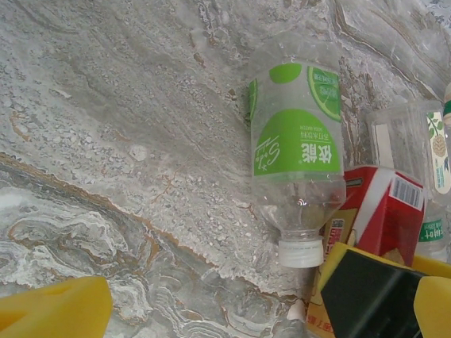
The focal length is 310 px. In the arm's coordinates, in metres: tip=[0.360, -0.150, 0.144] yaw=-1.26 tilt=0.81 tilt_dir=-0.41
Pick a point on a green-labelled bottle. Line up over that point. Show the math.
Green-labelled bottle: at (298, 157)
Going straight down, the gripper lands at: (148, 254)
Gap right in the image ≈ 0.076 m
Gap up in the image ≈ 0.062 m
Image right, in the arm's axes = (cos(yaw), sin(yaw)) = (cos(-1.26), sin(-1.26)) = (0.306, -0.952)
Image up, in the arm's axes = (-sin(yaw), cos(yaw)) = (0.952, 0.306)
Move = gap right × image right + gap up × image up = 0.076 × (0.306, -0.952) + 0.062 × (0.952, 0.306) = (0.082, -0.053) m
Target = tip + move = (0.360, -0.150) + (0.082, -0.053) = (0.442, -0.203) m
Distance to move = √(0.082² + (-0.053)²) = 0.098 m
Lined up before the move (within 0.02 m)? 0.098 ≥ 0.02, so no
